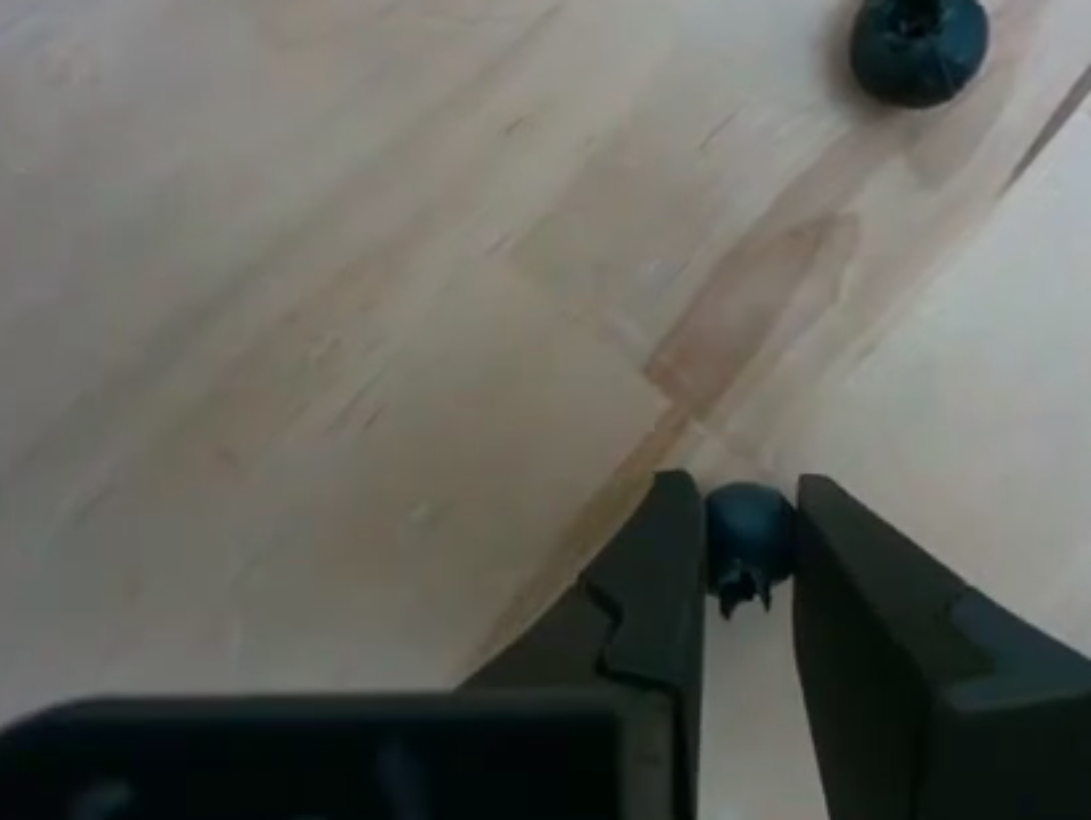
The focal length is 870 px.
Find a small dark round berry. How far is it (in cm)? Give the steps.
Location: (924, 27)
Endpoints: (852, 29), (986, 51)
Size in the image = √((986 − 852)² + (51 − 29)²) = 136 px
True size ≈ 1.8 cm
Depth = focal length × true size / size in the image = 870 × 1.8 / 136 = 11.5 cm
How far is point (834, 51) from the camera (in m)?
0.12
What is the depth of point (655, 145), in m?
0.11
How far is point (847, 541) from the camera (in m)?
0.09
